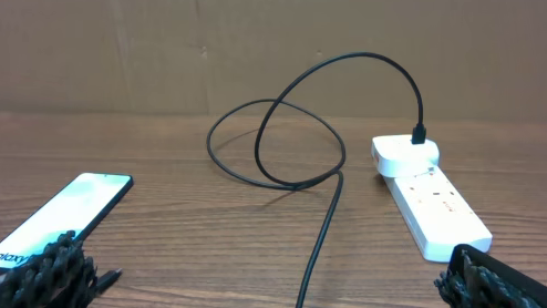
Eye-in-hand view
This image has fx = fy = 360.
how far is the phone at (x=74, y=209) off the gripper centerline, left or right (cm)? Left: 22.2 cm.
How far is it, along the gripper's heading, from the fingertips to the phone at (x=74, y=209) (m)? 0.248 m.
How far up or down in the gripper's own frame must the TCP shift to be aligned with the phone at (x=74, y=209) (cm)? Down: 17.3 cm.
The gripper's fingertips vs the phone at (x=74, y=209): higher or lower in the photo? Lower.
